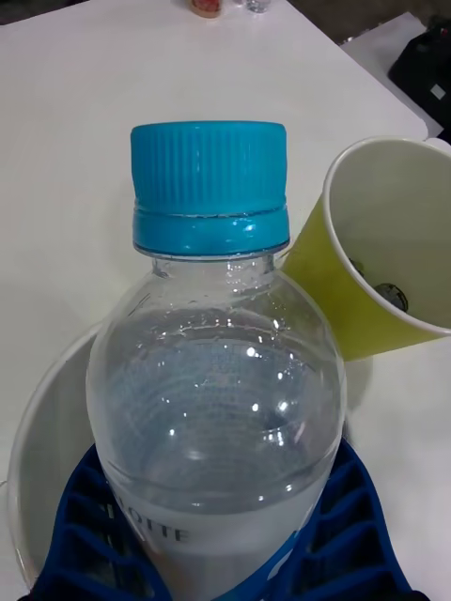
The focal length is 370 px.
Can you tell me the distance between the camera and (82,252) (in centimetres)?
49.6

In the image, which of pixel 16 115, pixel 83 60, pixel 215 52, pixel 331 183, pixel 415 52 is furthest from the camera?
pixel 415 52

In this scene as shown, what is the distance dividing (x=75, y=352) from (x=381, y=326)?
0.245m

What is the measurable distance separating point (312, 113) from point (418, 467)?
0.620m

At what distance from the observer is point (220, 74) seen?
683 millimetres

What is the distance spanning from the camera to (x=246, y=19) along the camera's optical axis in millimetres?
763

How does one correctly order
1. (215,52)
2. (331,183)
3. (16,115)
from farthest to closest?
(215,52) → (16,115) → (331,183)

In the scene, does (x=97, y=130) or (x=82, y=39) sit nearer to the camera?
(x=97, y=130)

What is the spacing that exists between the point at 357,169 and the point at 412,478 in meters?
0.392

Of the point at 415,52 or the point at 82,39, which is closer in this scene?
the point at 82,39

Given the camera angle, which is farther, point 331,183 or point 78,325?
point 78,325

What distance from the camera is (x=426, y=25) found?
92.57 inches

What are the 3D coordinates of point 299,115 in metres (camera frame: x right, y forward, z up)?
(0.140, 0.686, 0.351)

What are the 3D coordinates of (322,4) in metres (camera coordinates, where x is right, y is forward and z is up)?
(0.618, 2.294, 1.873)

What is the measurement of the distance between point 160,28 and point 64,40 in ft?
0.593

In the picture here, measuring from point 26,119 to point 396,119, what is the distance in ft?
2.219

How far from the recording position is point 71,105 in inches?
23.13

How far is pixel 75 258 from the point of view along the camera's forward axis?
1.609ft

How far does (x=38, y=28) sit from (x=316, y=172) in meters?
0.545

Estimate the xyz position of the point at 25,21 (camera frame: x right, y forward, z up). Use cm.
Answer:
(-34.5, 63.8, 49.0)

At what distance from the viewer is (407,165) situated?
0.388 meters

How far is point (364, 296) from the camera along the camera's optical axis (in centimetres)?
30.0

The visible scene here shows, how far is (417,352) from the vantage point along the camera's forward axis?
54.5 cm
